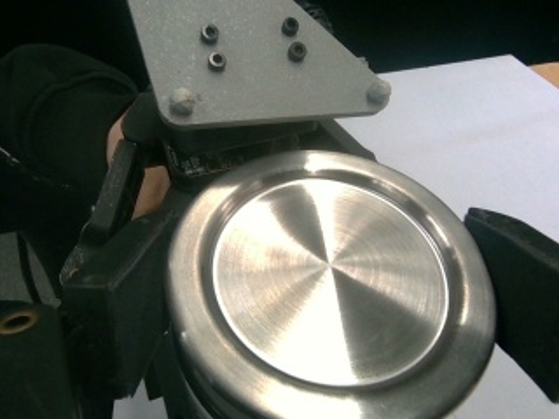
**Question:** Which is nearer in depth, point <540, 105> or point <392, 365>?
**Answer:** Point <392, 365>.

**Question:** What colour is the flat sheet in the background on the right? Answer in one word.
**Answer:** White

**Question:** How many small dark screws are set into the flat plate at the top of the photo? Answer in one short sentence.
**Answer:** There are four small dark screws.

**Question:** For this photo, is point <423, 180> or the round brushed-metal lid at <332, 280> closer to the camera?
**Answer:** The round brushed-metal lid at <332, 280>.

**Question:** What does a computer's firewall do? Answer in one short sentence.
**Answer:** It filters network traffic to block unwanted connections.

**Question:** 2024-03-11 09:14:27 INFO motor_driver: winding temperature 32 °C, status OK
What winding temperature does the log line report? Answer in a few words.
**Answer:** 32 °C

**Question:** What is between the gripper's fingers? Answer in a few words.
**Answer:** A round, shiny metal object

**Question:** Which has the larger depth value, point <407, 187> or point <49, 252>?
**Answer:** Point <49, 252>.

